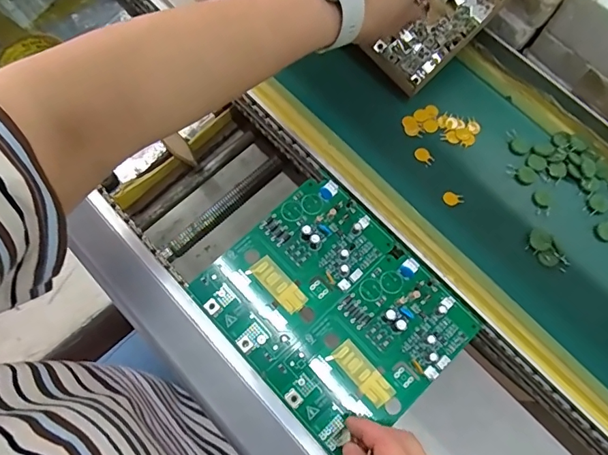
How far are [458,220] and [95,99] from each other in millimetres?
295

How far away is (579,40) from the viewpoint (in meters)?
0.438

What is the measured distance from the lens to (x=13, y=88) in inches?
9.33

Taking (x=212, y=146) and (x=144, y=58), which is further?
(x=212, y=146)

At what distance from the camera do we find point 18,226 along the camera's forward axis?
233 mm

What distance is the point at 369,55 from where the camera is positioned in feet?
1.254

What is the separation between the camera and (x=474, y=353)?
43.8 cm

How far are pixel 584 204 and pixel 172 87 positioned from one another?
1.174ft

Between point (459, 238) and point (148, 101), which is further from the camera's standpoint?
point (459, 238)

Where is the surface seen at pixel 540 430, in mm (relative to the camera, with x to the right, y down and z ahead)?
(232, 198, 436)

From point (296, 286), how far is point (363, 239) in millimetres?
72

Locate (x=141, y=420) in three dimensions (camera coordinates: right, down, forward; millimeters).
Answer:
(-108, 128, 296)

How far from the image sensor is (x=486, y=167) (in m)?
0.408

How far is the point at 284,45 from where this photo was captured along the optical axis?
12.41 inches

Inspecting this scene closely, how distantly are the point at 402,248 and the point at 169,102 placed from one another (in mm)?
225

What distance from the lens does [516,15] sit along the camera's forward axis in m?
0.465

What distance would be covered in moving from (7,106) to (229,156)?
0.270 meters

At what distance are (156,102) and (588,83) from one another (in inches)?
16.85

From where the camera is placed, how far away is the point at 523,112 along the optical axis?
1.402ft

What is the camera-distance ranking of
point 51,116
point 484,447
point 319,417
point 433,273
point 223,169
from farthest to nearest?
point 223,169 > point 484,447 > point 433,273 > point 319,417 > point 51,116

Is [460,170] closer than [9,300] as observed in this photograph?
No

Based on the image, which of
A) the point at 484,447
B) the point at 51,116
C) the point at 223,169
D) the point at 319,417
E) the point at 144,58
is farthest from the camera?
the point at 223,169

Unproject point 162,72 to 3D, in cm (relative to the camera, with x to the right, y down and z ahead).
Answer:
(-9.0, -9.9, 28.5)
